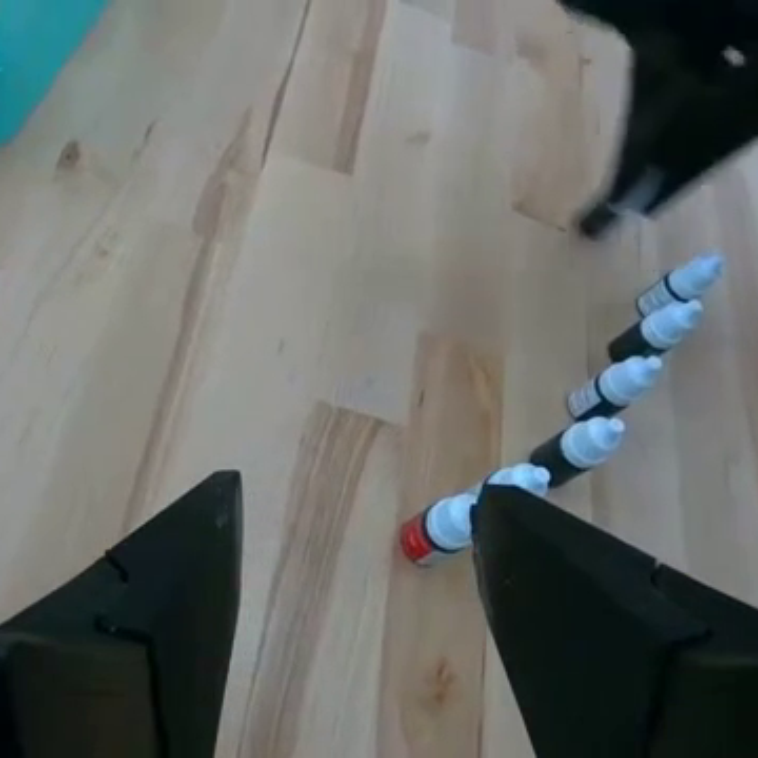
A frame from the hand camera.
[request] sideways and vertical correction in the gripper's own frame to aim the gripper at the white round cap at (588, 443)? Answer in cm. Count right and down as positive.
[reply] 9.9, 5.4
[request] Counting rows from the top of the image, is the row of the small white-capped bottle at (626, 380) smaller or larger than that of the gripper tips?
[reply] smaller
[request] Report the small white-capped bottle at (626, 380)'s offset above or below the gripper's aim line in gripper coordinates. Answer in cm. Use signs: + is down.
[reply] 3.9
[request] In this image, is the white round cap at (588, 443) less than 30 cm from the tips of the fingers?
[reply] yes
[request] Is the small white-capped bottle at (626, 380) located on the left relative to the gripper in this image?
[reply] no
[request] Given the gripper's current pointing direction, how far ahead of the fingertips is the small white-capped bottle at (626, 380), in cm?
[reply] 16.9
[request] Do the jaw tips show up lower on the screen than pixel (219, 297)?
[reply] yes
